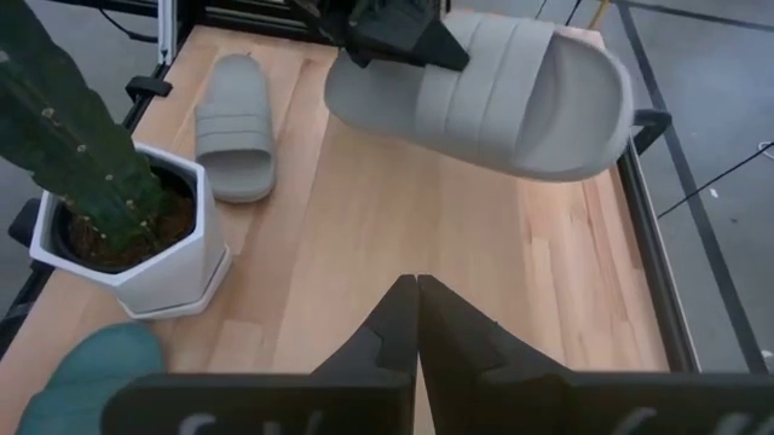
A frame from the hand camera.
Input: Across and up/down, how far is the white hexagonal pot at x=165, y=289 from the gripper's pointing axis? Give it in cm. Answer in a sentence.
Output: The in-plane displacement from the gripper axis to the white hexagonal pot at x=165, y=289 amounts to 21.2 cm to the left and 13.0 cm down.
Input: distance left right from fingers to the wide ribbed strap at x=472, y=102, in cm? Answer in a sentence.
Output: The lateral move that lines the hand up with the wide ribbed strap at x=472, y=102 is 4.6 cm to the right.
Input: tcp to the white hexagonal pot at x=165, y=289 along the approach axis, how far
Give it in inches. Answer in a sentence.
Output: The approach depth from the fingertips to the white hexagonal pot at x=165, y=289 is about 8.6 in.
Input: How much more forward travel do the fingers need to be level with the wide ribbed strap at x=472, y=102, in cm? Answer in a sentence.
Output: In the gripper's forward direction, the gap from the tips to the wide ribbed strap at x=472, y=102 measures 16.6 cm.
